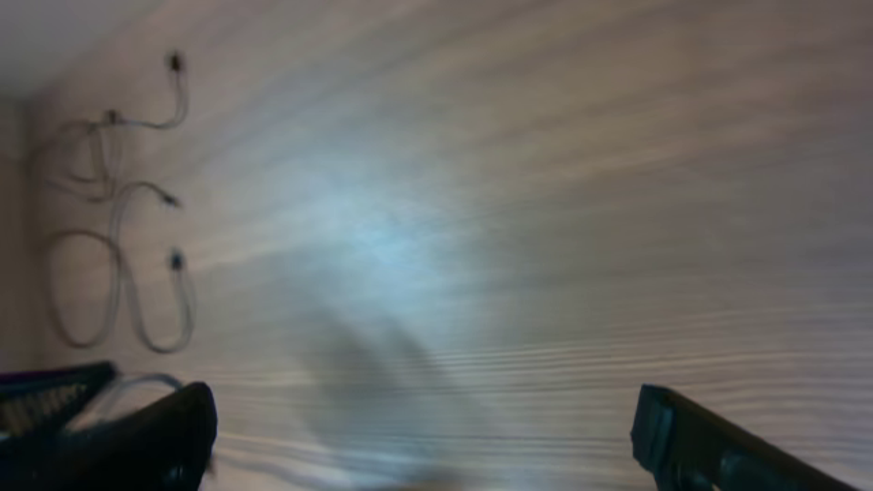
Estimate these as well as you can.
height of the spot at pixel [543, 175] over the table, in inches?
Its height is 0.0 inches.
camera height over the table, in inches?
The camera is at 14.6 inches.
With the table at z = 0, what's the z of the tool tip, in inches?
The tips are 11.2 inches up.
